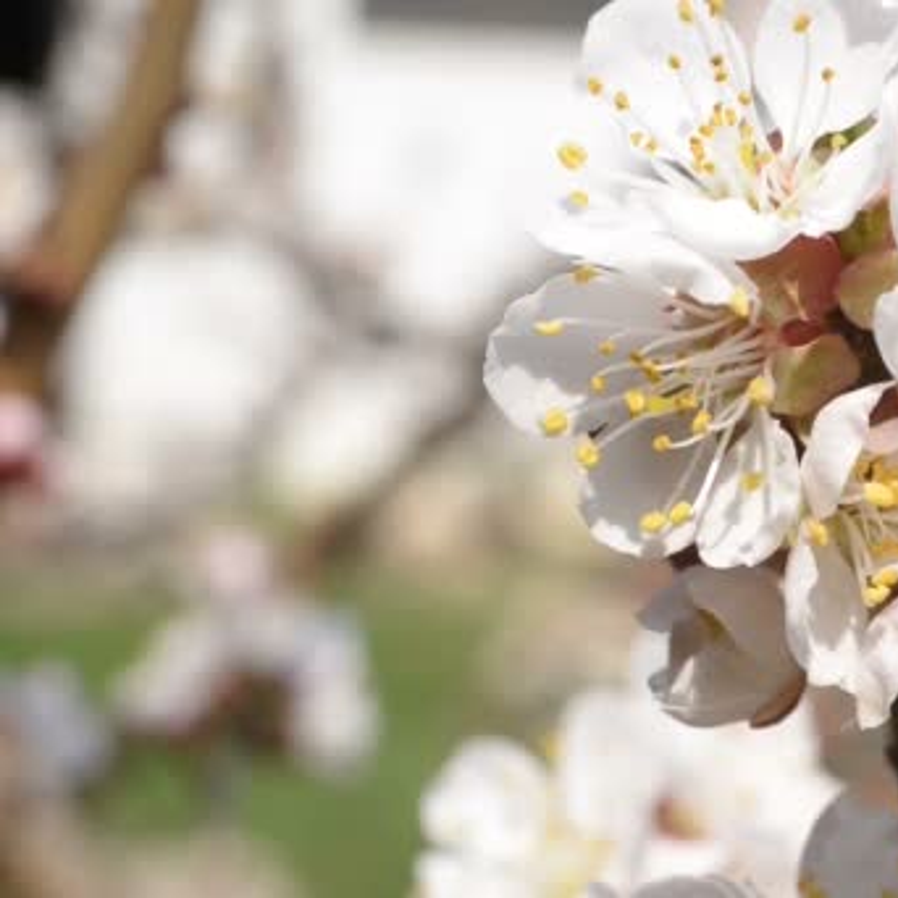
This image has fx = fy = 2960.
**Question:** What's the actual width across the cluster of blossoms near 253,668?
**Answer:** 40mm.

**Question:** Could you estimate how far the cluster of blossoms near 253,668 is from the camera?
**Answer:** 505mm.

